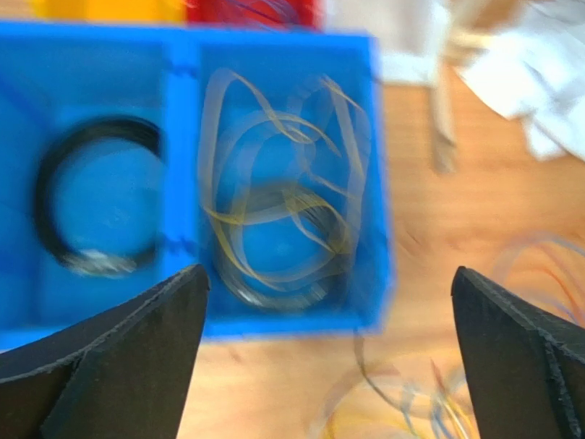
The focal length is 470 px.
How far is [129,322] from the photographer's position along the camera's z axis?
0.322 feet

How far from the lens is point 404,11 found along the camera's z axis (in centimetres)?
51.2

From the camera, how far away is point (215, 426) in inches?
16.12

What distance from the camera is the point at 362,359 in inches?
16.91

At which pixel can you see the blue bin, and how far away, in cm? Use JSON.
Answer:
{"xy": [275, 40], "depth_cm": 37.3}

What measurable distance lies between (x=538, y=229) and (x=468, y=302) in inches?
15.77

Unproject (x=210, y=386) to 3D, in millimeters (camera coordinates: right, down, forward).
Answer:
(-71, 146, 417)

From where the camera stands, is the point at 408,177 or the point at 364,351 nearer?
the point at 364,351

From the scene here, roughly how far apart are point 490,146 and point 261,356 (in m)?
0.320

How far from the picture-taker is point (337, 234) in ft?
1.444

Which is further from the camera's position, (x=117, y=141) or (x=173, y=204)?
(x=117, y=141)

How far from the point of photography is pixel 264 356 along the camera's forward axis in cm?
42.5

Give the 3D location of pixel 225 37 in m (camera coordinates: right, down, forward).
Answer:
(-0.052, -0.142, 0.370)

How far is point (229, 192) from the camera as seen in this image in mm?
450

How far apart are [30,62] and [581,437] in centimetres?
43.7

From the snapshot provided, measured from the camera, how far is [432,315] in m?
0.443

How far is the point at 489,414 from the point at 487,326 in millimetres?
21

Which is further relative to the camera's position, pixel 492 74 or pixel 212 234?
pixel 492 74
